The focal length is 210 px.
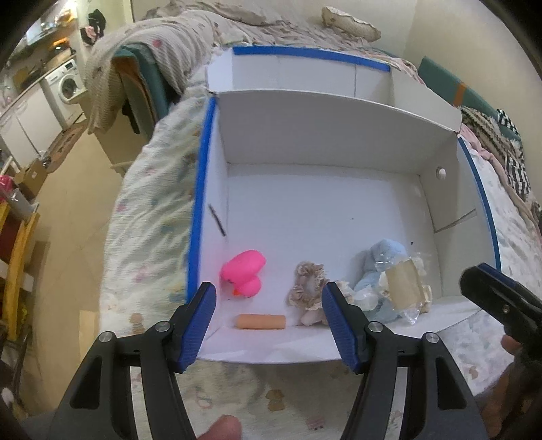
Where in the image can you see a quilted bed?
(149, 237)

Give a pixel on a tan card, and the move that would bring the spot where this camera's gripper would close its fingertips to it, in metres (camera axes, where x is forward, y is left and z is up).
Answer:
(405, 284), offset (0.023, -0.122, -0.014)

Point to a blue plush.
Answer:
(383, 264)

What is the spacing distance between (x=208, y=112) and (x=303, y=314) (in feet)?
0.765

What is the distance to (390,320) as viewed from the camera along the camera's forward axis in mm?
172

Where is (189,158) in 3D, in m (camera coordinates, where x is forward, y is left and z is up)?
(0.309, 0.130, 0.117)

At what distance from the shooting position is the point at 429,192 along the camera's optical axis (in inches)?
10.78

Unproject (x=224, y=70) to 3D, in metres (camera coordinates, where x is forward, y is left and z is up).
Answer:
(0.241, 0.067, 0.241)

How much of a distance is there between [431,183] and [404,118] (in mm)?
147

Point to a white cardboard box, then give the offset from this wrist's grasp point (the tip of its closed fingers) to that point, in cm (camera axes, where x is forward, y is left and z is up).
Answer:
(200,190), offset (1.2, 4.9, 6.4)

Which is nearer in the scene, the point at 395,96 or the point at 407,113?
the point at 407,113

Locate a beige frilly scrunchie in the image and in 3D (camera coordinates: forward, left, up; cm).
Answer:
(308, 288), at (22.4, -4.5, -6.4)

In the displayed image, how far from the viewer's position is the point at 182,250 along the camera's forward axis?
0.250 meters

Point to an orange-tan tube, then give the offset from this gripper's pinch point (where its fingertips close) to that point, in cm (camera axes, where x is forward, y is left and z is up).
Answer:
[261, 322], offset (7.5, 0.8, -6.2)

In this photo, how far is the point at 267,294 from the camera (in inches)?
9.04

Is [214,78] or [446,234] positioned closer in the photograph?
[214,78]

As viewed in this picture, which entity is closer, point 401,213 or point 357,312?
point 357,312

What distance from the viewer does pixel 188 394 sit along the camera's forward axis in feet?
0.546

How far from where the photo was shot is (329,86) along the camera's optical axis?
1.115ft

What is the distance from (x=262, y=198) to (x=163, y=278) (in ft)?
0.538

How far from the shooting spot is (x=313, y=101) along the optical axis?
0.602 feet

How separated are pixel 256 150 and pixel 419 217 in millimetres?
270

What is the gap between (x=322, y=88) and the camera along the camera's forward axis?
0.343 metres
